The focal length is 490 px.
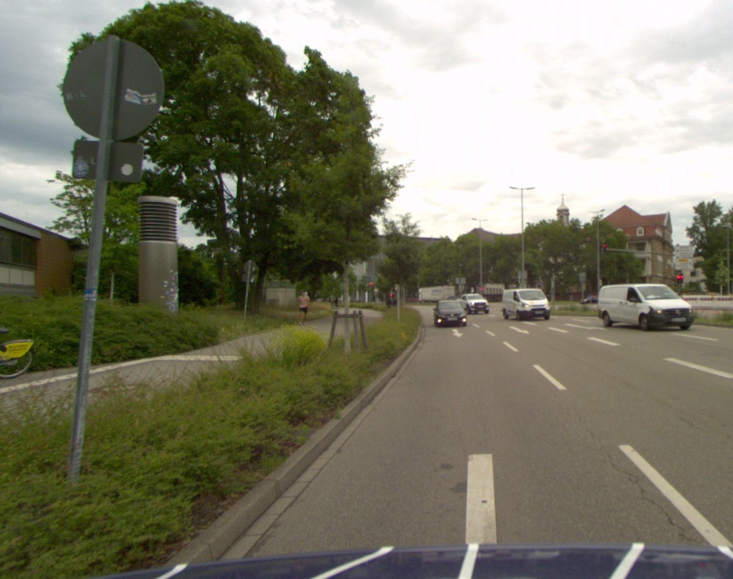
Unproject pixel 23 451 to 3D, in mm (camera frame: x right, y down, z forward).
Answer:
(-1917, 947, 3335)

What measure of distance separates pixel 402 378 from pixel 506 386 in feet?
8.08

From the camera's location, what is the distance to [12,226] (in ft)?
81.5

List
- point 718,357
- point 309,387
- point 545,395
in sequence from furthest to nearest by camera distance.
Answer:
point 718,357 → point 545,395 → point 309,387

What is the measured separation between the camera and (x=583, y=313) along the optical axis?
3073 cm

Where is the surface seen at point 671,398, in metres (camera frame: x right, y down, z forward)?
(4.63, 1.67, 6.56)

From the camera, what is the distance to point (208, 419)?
16.5 ft

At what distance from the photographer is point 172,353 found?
13.9m

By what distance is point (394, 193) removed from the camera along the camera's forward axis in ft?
33.8

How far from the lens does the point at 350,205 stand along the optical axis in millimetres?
10555

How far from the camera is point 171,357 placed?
13.7m

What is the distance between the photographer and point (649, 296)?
18.6 metres

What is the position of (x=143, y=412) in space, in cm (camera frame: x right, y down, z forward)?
(-175, 103, 453)

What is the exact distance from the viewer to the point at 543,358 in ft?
39.5

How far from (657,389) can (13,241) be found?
27032mm

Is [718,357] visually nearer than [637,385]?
No

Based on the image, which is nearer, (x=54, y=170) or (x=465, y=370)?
(x=54, y=170)

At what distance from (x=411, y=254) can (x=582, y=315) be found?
15327 millimetres

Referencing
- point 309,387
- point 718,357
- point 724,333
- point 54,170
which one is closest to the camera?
point 54,170

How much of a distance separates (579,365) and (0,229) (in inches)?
956

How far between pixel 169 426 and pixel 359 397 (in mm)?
3849

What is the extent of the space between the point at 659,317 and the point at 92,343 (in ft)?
57.3

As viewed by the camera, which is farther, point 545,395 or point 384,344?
point 384,344
